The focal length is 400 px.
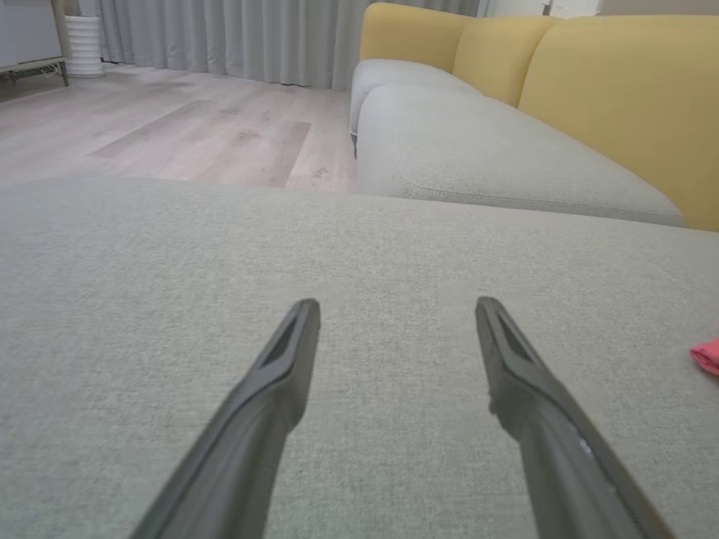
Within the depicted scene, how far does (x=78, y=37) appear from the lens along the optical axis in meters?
2.596

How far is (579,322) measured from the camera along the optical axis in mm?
255

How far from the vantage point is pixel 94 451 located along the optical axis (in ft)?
0.555

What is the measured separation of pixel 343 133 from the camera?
218.2 centimetres

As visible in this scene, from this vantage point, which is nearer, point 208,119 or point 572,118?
point 572,118

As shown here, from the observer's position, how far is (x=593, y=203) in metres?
0.633

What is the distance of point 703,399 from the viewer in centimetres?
20.7

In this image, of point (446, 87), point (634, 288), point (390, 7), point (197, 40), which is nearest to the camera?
point (634, 288)

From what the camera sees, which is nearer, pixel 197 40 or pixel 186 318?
pixel 186 318

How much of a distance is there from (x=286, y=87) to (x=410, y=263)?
342.3 cm

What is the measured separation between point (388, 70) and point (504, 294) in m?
1.883

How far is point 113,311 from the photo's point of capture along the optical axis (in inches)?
9.41

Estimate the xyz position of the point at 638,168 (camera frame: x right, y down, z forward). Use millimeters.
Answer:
(627, -230, 846)

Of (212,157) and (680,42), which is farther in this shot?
(212,157)

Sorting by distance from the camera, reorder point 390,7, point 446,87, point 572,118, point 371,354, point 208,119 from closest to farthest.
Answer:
point 371,354
point 572,118
point 446,87
point 208,119
point 390,7

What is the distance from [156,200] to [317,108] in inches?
100.49

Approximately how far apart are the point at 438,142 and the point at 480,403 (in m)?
0.641

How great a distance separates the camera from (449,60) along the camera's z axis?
255.5 centimetres

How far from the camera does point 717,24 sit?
71.9cm

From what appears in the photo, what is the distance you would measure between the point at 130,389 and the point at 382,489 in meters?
0.126

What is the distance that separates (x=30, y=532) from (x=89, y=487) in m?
0.022

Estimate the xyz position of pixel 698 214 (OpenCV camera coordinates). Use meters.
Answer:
(0.631, -0.103, 0.682)

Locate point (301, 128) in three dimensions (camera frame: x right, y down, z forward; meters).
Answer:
(-0.309, -0.761, 2.203)
